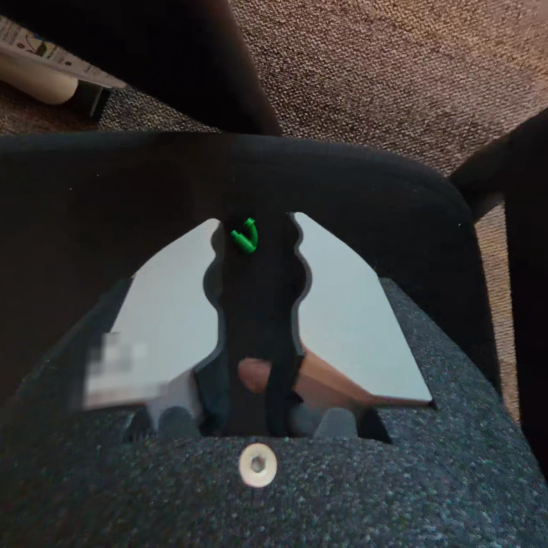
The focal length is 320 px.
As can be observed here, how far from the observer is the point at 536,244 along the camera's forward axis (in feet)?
0.435

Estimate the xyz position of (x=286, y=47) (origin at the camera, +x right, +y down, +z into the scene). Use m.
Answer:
(0.022, -0.418, 0.547)

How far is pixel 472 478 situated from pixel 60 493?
0.209 feet

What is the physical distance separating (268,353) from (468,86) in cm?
64.8

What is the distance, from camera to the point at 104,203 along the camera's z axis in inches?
5.27

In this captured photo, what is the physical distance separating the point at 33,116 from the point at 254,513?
786mm

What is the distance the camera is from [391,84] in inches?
21.81

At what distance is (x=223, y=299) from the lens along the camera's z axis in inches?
5.79

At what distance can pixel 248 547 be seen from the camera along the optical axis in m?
0.045

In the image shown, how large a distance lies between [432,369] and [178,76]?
11.0 cm

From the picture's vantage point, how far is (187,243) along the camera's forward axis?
105mm

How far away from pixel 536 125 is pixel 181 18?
14.0cm

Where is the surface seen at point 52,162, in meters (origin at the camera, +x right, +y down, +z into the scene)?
(-0.097, -0.049, 0.129)

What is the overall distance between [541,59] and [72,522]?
0.814m

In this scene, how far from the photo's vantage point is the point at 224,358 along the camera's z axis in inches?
2.94

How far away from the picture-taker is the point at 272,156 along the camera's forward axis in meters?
0.137

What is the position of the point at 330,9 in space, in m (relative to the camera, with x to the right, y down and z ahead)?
(0.100, -0.478, 0.536)

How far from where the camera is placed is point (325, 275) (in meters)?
0.094
